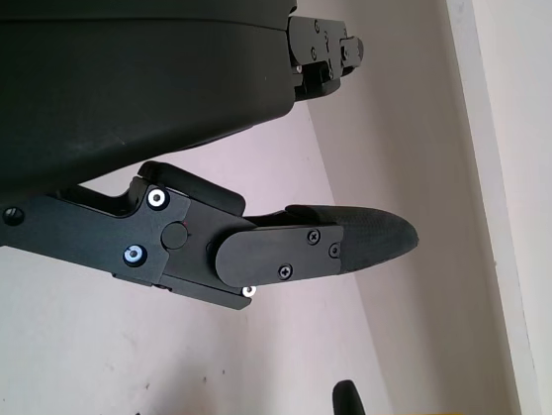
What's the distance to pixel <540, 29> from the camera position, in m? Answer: 0.376 metres
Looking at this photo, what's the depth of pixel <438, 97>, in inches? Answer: 16.5 inches
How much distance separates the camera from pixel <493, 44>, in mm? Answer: 387 millimetres
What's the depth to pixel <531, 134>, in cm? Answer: 42.1 centimetres
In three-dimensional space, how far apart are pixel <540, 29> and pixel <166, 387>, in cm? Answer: 44.8 centimetres
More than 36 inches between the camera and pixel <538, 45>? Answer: no
